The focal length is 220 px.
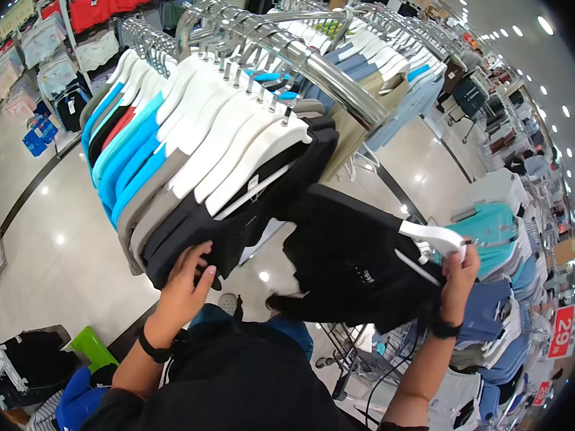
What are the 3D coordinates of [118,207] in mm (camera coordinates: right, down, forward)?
(-248, -12, 255)

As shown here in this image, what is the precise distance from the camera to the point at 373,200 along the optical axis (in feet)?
6.067

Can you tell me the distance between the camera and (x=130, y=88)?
0.347 m

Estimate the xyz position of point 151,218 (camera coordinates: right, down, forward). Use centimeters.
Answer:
(-17.8, 0.4, 25.0)

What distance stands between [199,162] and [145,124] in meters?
0.118

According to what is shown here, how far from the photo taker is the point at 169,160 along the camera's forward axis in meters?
0.258

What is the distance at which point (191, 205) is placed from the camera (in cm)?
25.8

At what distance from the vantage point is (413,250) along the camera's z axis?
355mm

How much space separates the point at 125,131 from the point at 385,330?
0.822 m

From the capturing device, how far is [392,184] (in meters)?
1.938

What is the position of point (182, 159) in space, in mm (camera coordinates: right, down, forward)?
(-137, -74, 260)

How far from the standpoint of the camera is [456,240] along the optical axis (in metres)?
0.247

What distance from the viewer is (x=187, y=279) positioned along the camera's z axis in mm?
295

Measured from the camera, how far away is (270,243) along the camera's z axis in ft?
4.841
